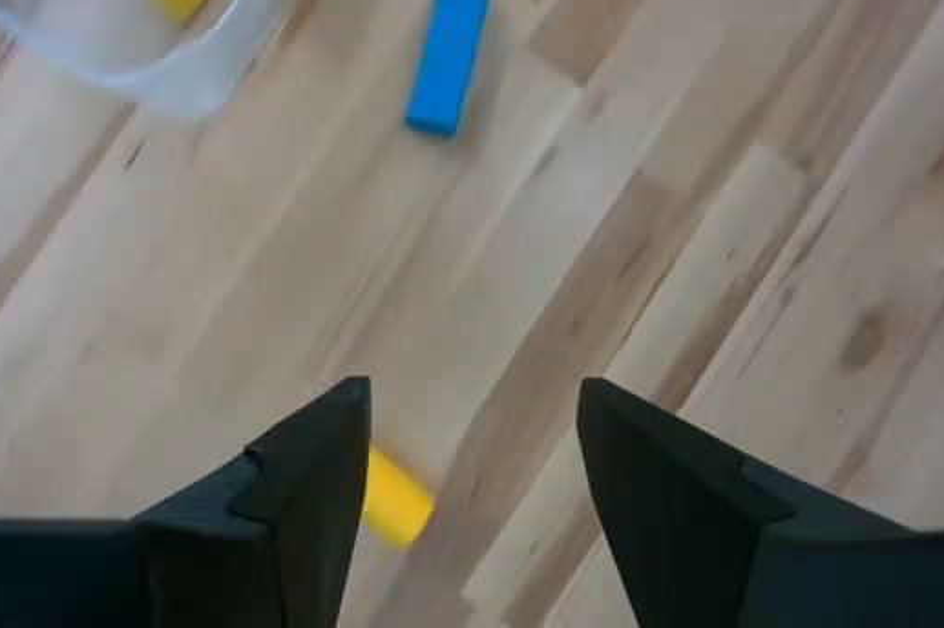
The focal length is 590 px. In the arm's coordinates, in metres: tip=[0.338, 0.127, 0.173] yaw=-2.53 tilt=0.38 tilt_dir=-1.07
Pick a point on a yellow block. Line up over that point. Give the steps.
Yellow block: at (397, 508)
Spot straight below the gripper: (437, 354)
Offset right in the image ~ -0.020 m
Offset up in the image ~ -0.069 m
Image right, in the arm's axes = (cos(yaw), sin(yaw)) = (cos(-2.53), sin(-2.53)) = (-0.819, -0.574)
Image up, in the arm's axes = (-sin(yaw), cos(yaw)) = (0.574, -0.819)
Move = offset right * image right + offset up * image up = -0.020 * (-0.819, -0.574) + (-0.069) * (0.574, -0.819) = (-0.023, 0.068) m
New position = tip + move = (0.338, 0.127) + (-0.023, 0.068) = (0.315, 0.195) m
Distance to move = sqrt((-0.023)**2 + 0.068**2) = 0.072 m
Lined up already (within 0.02 m)? 0.072 >= 0.02, so no
